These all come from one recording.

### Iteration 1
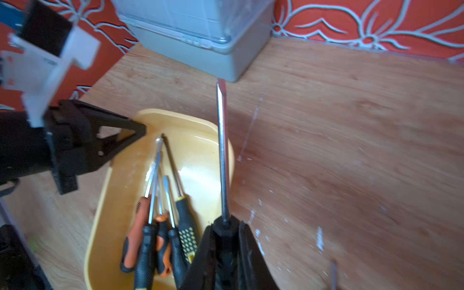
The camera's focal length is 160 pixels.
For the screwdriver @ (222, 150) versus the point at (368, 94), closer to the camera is the screwdriver @ (222, 150).

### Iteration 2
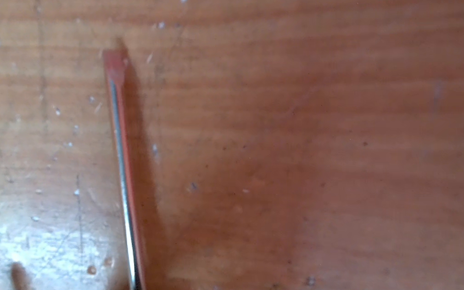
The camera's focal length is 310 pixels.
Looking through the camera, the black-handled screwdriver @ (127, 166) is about 0.079 metres away.
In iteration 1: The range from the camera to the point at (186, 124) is 0.258 metres.
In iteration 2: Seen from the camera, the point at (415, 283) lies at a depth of 0.099 metres.
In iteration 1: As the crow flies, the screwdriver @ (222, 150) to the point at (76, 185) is 0.183 metres.
